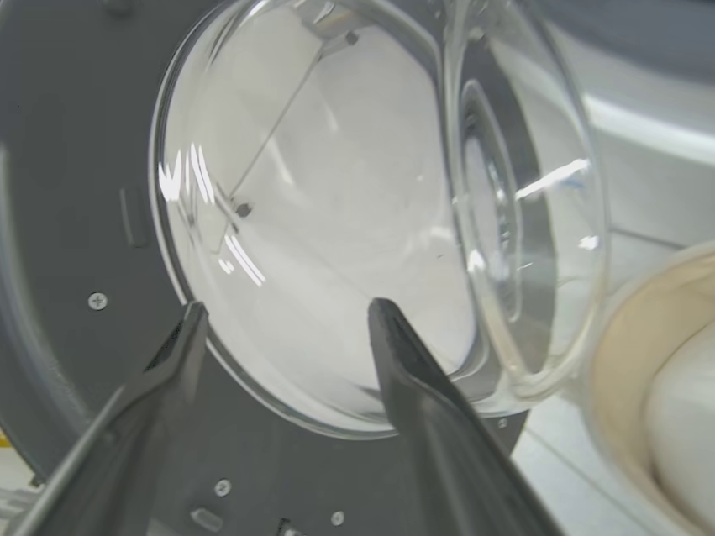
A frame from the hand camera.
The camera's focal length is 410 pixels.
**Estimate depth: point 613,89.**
About 393 millimeters

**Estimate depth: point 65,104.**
About 142 millimeters

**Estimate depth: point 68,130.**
About 143 millimeters

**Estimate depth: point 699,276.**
About 405 millimeters

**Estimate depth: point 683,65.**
About 340 millimeters

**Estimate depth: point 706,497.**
About 385 millimeters

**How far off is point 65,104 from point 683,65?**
About 420 millimeters

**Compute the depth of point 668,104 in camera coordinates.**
About 371 millimeters

